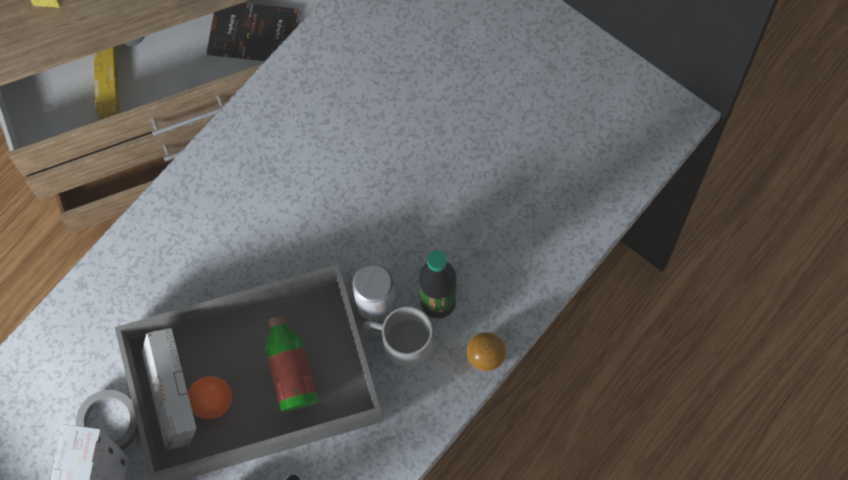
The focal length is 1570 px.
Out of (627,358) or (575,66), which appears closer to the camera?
(575,66)

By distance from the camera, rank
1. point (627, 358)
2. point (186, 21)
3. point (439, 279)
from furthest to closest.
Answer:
point (627, 358) → point (186, 21) → point (439, 279)

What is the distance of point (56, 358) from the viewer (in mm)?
2627

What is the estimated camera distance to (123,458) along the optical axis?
252.4 centimetres

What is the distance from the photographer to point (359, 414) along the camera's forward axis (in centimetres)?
251.0

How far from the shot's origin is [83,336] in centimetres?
263.8

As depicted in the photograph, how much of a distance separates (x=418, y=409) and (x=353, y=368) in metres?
0.128

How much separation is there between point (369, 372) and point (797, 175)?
152.6cm

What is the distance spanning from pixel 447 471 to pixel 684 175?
87.1 cm

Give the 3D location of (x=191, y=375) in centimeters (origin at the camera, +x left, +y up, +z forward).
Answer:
(38.7, -22.6, 261.0)

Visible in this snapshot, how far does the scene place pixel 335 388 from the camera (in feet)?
8.525

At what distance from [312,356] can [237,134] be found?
1.401ft

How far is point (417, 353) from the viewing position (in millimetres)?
2545

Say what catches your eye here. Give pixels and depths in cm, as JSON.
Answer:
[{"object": "bottle", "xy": [289, 367], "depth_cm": 252.5}, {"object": "mug", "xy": [404, 335], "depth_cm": 262.5}]

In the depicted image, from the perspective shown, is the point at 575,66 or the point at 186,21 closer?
the point at 575,66

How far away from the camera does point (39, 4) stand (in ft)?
10.306

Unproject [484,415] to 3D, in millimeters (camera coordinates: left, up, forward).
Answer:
(-135, -391, 3489)

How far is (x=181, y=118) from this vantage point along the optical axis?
3.184m
